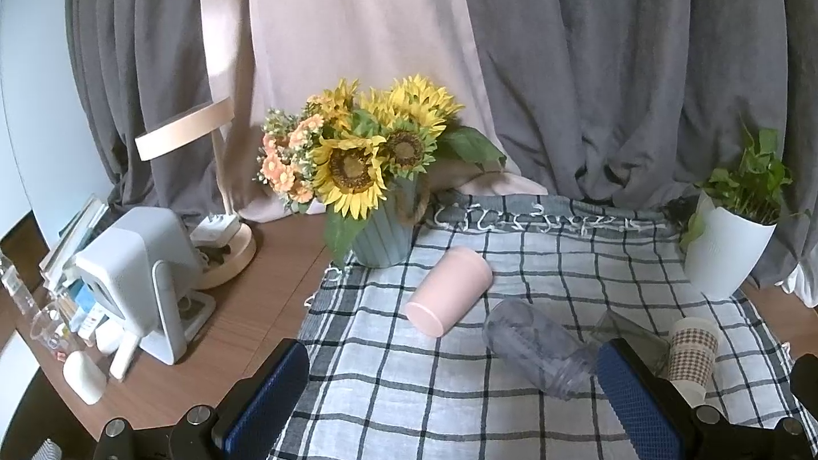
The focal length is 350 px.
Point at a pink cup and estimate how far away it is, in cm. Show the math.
Location: (450, 291)
Opposite edges: (416, 328), (481, 255)
Apparent size = sqrt((481 - 416)^2 + (328 - 255)^2) = 98 px
Real size ≈ 12.2 cm
Depth = focal length * real size / apparent size = 350 * 12.2 / 98 = 43.6 cm
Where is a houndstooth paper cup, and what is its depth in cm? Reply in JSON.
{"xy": [692, 349], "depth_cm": 31.0}
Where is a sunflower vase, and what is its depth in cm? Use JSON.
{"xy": [377, 174], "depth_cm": 35.1}
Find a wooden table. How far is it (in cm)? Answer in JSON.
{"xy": [240, 328], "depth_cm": 43.3}
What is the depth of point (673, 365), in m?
0.32
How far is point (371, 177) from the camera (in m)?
0.36
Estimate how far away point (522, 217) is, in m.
0.61
